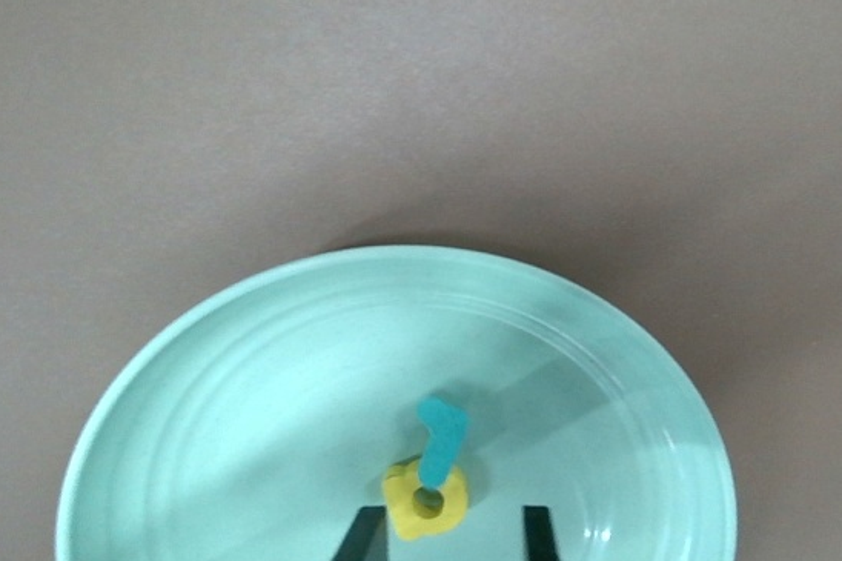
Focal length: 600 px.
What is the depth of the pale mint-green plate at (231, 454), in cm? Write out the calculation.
True span ≈ 18.1 cm
Opposite edges: (72, 460), (727, 460)
Span in the image = 727 - 72 = 655 px
Distance from the camera = focal length · true span / span in the image = 600 · 18.1 / 655 = 16.6 cm
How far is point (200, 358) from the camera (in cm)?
15.9
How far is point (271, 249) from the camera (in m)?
0.172
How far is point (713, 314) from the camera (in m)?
0.192
